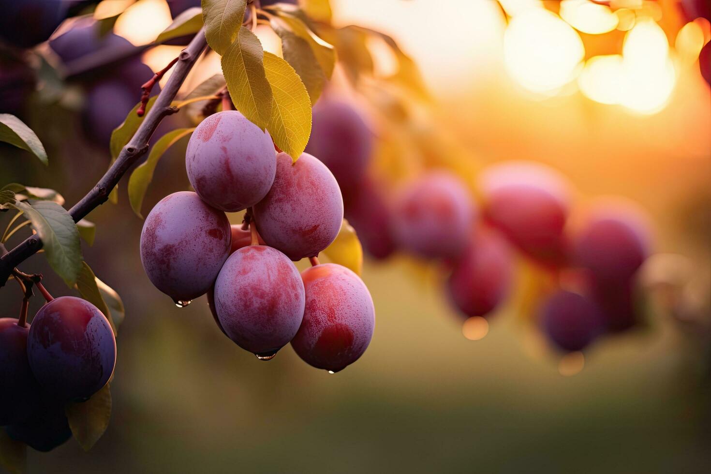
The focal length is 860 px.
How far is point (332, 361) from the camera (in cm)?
40.3
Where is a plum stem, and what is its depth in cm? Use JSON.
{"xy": [150, 86], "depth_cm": 40.5}
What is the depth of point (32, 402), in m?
0.404
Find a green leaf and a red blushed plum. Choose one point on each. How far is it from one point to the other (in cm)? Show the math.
Green leaf: at (288, 107), depth ≈ 37.4 cm
Red blushed plum: at (183, 245), depth ≈ 37.7 cm
Difference in the image plane ≈ 7.6 cm
Depth difference = 37.7 - 37.4 = 0.3 cm
Straight-line distance = sqrt(difference in the image plane^2 + depth difference^2) = sqrt(7.6^2 + 0.3^2) = 7.6 cm
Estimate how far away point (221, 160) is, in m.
0.370
